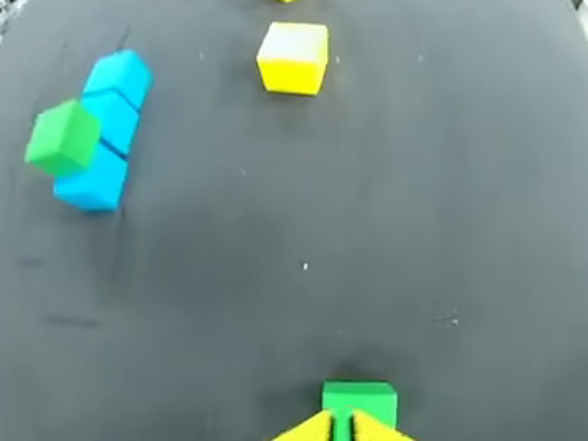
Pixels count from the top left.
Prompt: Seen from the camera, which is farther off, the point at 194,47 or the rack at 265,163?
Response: I can't see the rack here.

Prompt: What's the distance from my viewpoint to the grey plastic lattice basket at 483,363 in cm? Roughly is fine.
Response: This image doesn't seem to have a grey plastic lattice basket in it.

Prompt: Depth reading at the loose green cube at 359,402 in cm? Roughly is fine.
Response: I'd estimate 11 cm.

